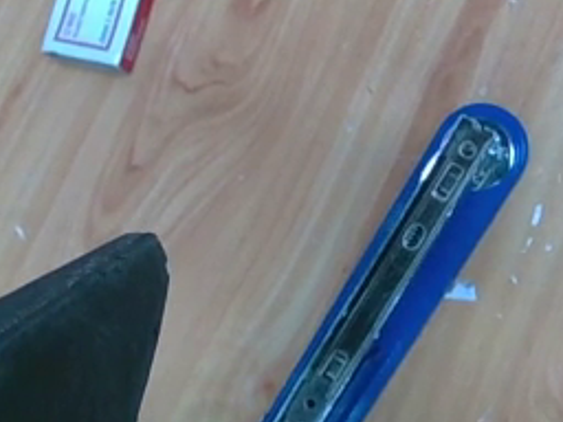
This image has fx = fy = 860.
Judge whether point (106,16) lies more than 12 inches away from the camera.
yes

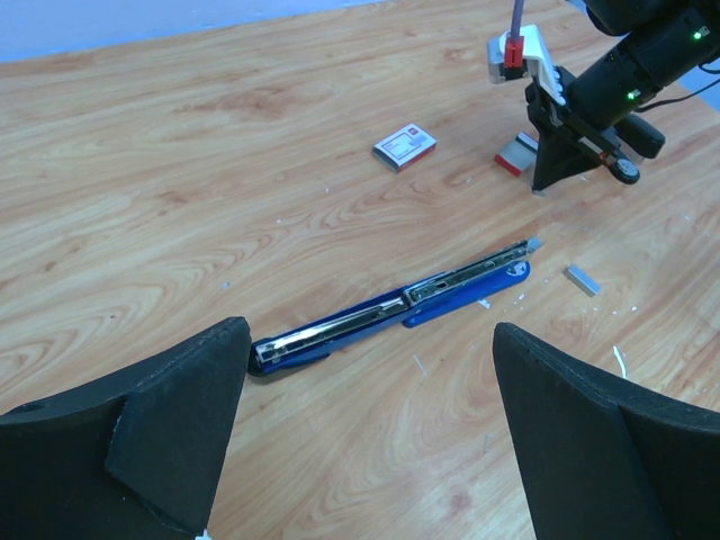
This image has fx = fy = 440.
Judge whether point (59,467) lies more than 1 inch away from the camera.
yes

